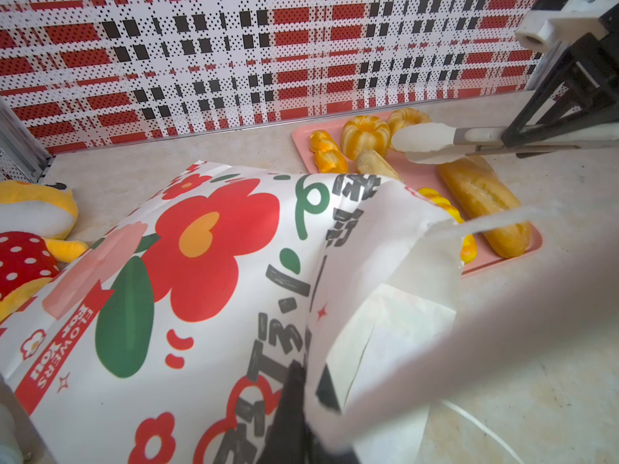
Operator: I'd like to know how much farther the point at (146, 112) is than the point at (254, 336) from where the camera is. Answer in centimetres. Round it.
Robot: ~41 cm
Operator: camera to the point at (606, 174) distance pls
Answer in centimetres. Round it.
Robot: ~46 cm
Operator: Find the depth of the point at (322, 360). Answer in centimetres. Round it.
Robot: ~8 cm
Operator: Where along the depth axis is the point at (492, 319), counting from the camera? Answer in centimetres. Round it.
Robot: ~30 cm
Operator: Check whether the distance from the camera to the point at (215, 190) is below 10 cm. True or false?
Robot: false
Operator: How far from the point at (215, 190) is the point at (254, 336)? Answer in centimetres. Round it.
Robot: ~10 cm
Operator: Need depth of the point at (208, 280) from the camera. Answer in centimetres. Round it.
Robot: ~13 cm
